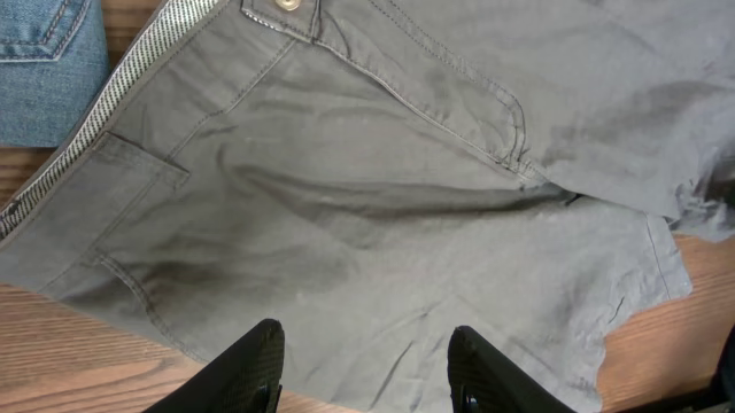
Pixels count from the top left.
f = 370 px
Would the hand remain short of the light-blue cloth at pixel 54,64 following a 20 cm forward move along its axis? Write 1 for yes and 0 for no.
0
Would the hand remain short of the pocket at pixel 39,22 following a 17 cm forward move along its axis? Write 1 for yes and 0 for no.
0
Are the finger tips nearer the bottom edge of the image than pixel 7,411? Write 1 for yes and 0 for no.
0
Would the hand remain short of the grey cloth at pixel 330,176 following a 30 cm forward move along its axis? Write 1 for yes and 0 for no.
0
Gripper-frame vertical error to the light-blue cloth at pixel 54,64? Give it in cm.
up by 5.7 cm
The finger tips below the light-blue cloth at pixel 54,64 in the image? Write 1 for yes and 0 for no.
1
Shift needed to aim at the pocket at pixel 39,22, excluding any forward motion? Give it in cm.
left by 13.8 cm / up by 7.4 cm
